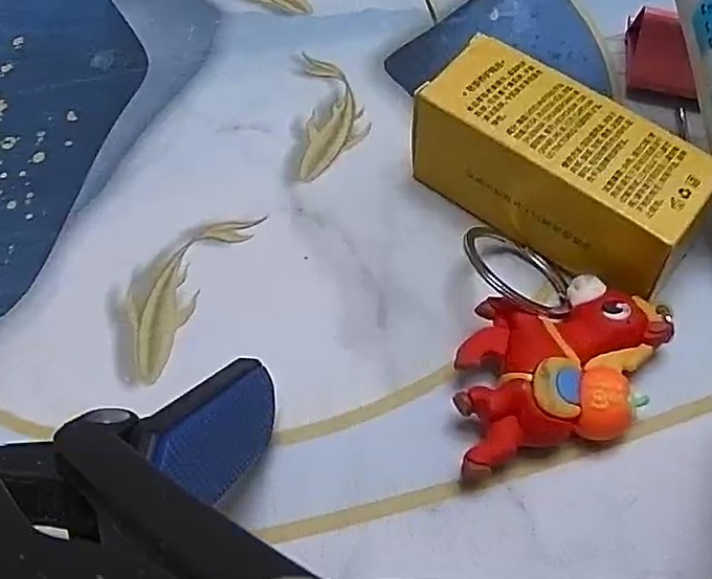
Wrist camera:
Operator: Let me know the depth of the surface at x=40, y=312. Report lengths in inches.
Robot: approximately 7.2 inches
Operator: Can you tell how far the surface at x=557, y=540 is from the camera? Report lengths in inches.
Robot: approximately 5.9 inches
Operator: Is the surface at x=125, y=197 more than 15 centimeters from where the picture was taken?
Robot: yes
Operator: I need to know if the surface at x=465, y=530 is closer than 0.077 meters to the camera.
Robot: no
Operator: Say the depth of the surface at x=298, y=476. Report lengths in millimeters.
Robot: approximately 161 millimeters
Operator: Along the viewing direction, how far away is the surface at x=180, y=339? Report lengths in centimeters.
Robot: approximately 17.9 centimeters
